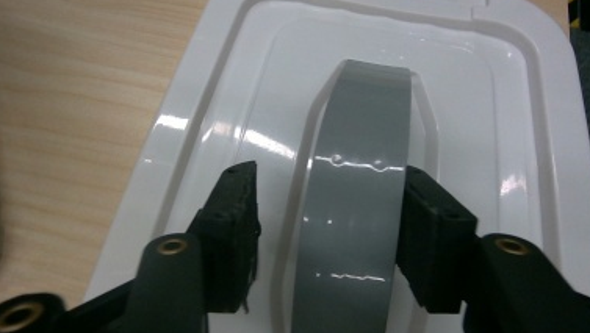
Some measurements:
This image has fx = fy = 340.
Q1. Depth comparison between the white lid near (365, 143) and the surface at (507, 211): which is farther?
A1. the surface at (507, 211)

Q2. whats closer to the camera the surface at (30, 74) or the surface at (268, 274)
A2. the surface at (268, 274)

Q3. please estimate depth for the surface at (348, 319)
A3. 9.0cm

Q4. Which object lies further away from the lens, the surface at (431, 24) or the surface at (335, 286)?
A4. the surface at (431, 24)

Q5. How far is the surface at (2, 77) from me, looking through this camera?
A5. 15.4cm

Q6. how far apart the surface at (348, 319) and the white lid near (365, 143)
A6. 4.9cm

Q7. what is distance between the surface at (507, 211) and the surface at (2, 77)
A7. 22.9cm

